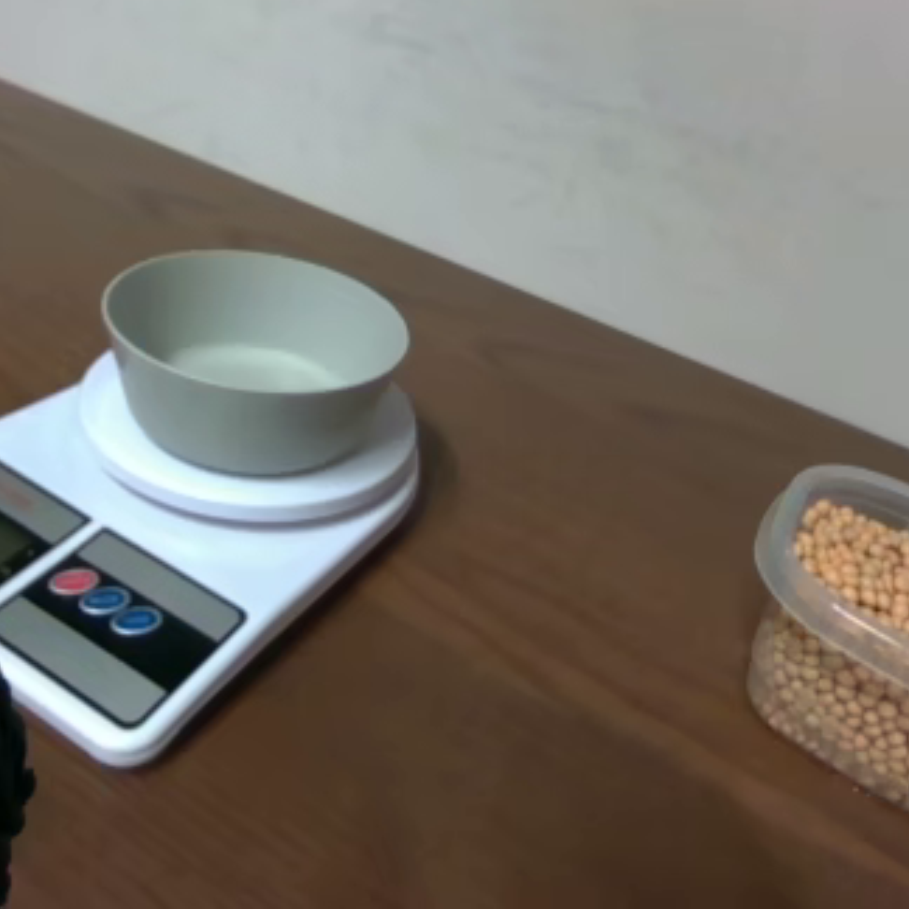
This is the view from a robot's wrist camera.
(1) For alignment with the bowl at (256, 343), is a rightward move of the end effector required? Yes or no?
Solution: no
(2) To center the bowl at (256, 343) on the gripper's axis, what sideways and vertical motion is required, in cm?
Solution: 9.1 cm left and 7.8 cm down
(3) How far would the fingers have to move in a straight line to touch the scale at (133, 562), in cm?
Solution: 25.3 cm
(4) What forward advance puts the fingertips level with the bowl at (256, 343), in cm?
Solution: 31.6 cm
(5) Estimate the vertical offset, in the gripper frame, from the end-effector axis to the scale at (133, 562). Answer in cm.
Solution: 11.4 cm down
